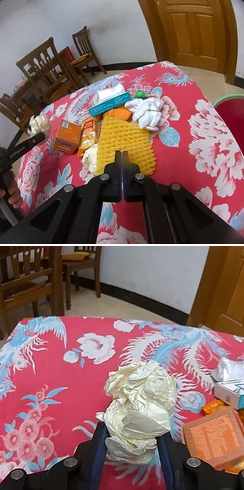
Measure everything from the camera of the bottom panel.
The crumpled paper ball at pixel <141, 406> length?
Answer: 0.065 m.
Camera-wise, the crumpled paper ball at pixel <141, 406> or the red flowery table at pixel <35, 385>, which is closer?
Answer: The crumpled paper ball.
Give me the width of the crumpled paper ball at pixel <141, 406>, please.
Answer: 0.039 m.
